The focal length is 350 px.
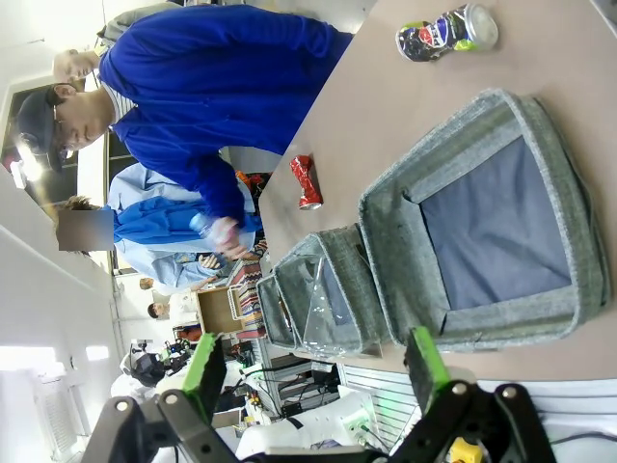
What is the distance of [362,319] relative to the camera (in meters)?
0.55

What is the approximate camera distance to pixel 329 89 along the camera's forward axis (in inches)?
26.84

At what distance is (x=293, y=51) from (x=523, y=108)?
27.19 inches

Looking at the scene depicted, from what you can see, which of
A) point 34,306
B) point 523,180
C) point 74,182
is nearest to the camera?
point 523,180

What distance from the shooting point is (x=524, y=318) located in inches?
12.90

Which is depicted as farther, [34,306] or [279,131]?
[34,306]

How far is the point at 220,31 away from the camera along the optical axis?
66.2 cm

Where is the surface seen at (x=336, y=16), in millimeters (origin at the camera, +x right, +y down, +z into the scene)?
(159, -1237, 1670)

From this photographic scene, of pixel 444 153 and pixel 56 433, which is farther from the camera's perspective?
pixel 56 433

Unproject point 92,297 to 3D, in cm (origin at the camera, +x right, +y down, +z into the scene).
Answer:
(-297.5, 82.1, 408.4)

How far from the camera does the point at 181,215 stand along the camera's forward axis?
1.29m

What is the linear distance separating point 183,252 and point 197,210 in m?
0.26

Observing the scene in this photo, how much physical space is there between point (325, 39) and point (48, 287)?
3.43 meters

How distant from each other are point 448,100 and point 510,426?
0.42 meters

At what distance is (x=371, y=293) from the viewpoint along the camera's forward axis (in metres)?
0.57

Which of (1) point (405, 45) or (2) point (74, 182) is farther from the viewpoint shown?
(2) point (74, 182)

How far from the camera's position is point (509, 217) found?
34.0 centimetres

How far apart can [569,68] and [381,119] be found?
0.34 metres

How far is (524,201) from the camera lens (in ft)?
1.04

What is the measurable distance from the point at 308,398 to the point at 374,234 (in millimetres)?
2187

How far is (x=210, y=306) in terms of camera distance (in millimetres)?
2539

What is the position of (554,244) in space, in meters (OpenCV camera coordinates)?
(0.247, 0.007, 0.287)

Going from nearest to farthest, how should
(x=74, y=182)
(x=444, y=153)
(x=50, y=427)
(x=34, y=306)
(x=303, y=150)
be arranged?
(x=444, y=153)
(x=303, y=150)
(x=50, y=427)
(x=34, y=306)
(x=74, y=182)
